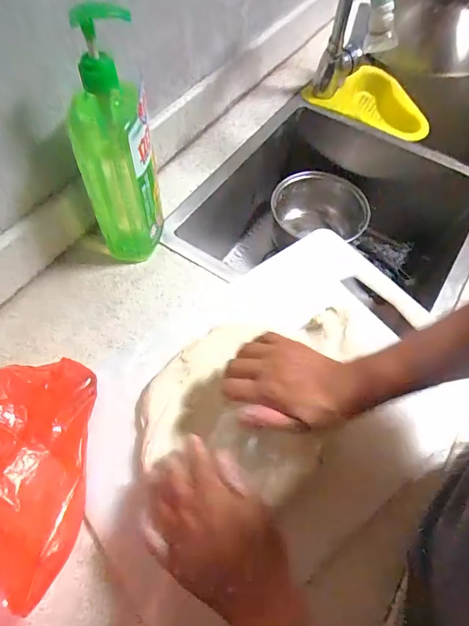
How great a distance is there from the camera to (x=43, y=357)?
50.7cm

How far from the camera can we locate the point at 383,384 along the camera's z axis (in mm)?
364

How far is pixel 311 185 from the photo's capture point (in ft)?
2.786

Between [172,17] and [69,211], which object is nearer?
[69,211]

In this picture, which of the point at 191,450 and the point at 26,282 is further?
the point at 26,282

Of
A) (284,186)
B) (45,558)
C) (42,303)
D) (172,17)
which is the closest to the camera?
(45,558)

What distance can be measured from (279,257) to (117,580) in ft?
1.423

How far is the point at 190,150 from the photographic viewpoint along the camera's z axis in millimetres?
695

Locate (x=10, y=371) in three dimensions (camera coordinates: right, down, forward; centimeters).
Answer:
(-23.0, 6.0, 39.8)

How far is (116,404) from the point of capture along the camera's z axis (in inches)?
17.63

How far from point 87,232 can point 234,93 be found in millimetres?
396

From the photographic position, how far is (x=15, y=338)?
1.693 feet

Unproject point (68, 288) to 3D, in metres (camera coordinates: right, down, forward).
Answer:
(-0.239, -0.034, 0.561)

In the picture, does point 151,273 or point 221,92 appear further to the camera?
point 221,92

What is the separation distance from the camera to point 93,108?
1.398ft

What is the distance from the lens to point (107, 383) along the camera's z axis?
46.0cm

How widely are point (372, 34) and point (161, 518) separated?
616mm

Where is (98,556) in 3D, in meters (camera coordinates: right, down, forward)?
(-0.138, 0.246, 0.390)

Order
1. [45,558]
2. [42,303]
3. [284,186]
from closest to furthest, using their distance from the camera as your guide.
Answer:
[45,558] < [42,303] < [284,186]

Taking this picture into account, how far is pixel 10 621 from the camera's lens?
311 millimetres

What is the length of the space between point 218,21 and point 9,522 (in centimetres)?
80.3

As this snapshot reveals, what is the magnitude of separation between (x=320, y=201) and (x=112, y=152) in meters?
0.520

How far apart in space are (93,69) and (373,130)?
54.8 centimetres
